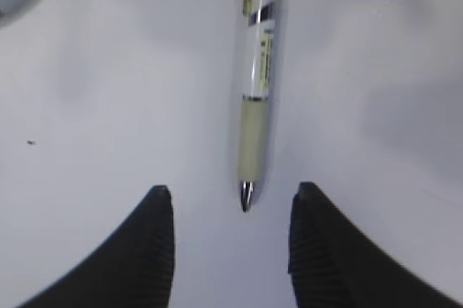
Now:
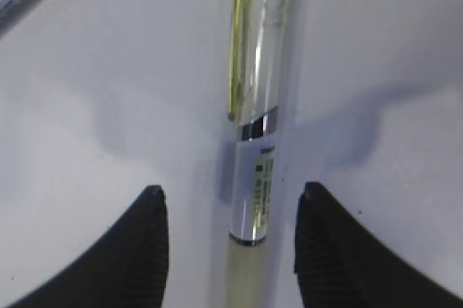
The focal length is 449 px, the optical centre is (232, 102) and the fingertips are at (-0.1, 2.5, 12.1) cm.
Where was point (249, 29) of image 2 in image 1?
out of view
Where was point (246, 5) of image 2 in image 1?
out of view
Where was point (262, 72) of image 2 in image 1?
out of view
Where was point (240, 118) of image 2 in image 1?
[251, 11]
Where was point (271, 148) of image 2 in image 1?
[271, 30]
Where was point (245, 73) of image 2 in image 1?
out of view
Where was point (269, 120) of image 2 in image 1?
[270, 10]
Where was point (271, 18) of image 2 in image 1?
out of view
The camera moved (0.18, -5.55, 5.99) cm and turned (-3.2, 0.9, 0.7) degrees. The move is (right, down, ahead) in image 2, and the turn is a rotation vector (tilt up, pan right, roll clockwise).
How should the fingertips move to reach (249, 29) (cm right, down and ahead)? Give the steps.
Same point in image 1: out of view, so can't triangulate
Depth ≈ 12.3 cm
Right of the camera = (x - centre x) * depth / focal length = (249 - 232) * 12.3 / 449 = 0.5 cm
Down from the camera = (y - centre y) * depth / focal length = (29 - 102) * 12.3 / 449 = -2.0 cm
Offset = (right, down, depth) - fingertips = (0.5, -2.0, 12.3) - (-0.1, 2.5, 12.1) = (0.6, -4.5, 0.2) cm
If I closed now, would that point be between the fingertips? no
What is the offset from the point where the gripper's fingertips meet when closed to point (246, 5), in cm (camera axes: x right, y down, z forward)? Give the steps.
Same point in image 1: out of view, so can't triangulate
Depth ≈ 12.2 cm
Right of the camera = (x - centre x) * depth / focal length = (246 - 232) * 12.2 / 449 = 0.4 cm
Down from the camera = (y - centre y) * depth / focal length = (5 - 102) * 12.2 / 449 = -2.6 cm
Offset = (right, down, depth) - fingertips = (0.4, -2.6, 12.2) - (-0.1, 2.5, 12.1) = (0.5, -5.1, 0.1) cm
If I closed now, would that point be between the fingertips? no
